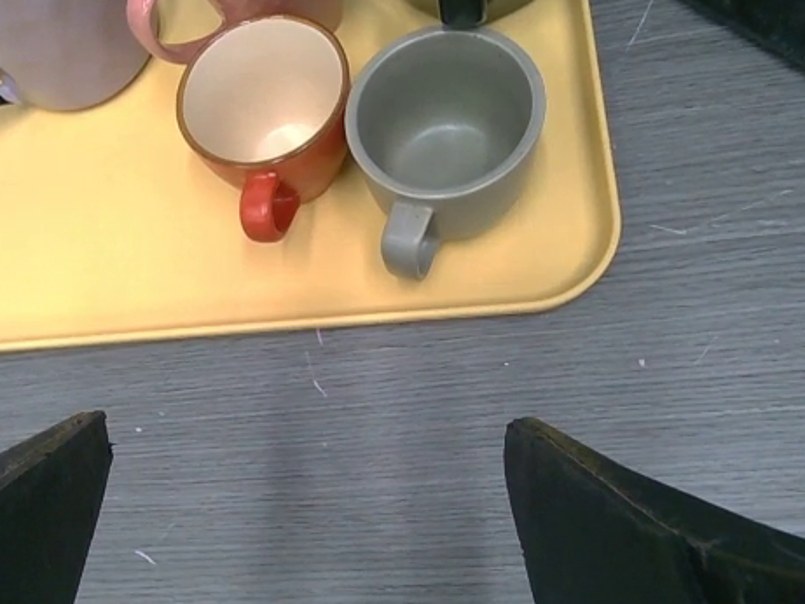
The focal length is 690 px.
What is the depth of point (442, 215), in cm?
23.5
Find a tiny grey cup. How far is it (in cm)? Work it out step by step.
Location: (446, 109)
Edge pixels: (421, 30), (481, 230)
Apparent size = √((481 − 421)² + (230 − 30)²) = 209 px
Actual size ≈ 7.3 cm
Depth = focal length × actual size / apparent size = 690 × 7.3 / 209 = 24.1 cm
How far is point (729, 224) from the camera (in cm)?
25.4
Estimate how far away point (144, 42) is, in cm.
25.9
